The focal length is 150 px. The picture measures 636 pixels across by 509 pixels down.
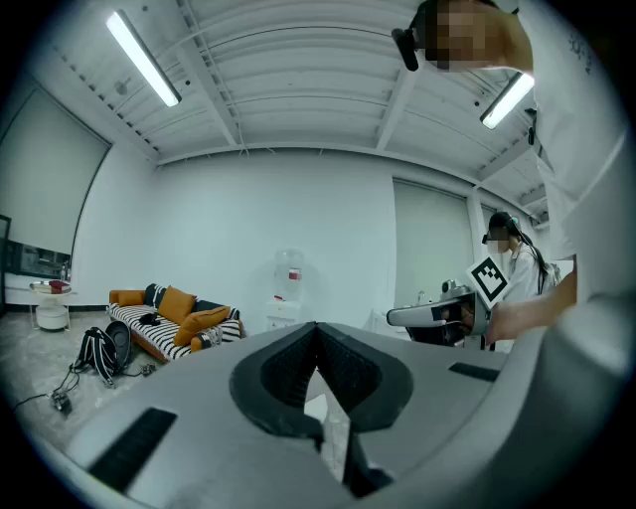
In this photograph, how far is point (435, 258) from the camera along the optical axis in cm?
163.2

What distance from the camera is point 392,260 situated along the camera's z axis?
1.583 metres

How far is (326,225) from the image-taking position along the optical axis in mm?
1656

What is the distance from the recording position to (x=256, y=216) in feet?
5.575

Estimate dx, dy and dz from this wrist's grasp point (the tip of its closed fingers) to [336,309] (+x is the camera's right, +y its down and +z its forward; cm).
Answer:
(19.7, 54.7, 138.2)

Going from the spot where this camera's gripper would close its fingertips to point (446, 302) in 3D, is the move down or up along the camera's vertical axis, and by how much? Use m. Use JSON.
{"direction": "down", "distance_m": 0.020}

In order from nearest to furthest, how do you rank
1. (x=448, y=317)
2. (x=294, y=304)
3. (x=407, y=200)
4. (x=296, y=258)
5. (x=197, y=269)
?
(x=448, y=317) → (x=294, y=304) → (x=296, y=258) → (x=197, y=269) → (x=407, y=200)

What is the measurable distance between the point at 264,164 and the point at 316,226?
1176 millimetres

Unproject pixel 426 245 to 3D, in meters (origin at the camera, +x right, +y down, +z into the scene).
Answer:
(1.408, -0.091, 1.662)

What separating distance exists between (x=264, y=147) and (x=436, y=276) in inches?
111.83

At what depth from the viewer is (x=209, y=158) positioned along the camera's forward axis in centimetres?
191.8

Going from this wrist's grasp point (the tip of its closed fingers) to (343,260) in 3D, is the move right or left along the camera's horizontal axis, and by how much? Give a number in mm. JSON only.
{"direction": "right", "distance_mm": 277}

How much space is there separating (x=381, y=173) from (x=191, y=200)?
2.747 meters

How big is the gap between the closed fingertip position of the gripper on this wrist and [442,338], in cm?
21.3

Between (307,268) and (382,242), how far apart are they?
89.2cm

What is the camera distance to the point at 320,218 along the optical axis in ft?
5.483

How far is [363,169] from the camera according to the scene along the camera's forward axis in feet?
5.863

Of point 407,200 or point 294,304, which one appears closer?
point 294,304

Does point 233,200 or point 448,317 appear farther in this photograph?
point 233,200

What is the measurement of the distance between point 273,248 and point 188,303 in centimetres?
118.6

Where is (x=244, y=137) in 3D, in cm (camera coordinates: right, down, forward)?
(-101.6, -162.6, 169.5)

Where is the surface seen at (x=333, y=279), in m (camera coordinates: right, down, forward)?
(0.175, 0.291, 1.549)

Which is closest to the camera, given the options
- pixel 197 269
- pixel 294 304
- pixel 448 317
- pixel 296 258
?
pixel 448 317

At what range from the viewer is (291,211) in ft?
5.562

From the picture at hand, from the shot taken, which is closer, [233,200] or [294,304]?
[294,304]

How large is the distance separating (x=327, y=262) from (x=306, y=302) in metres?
0.473

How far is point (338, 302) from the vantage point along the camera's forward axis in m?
1.505
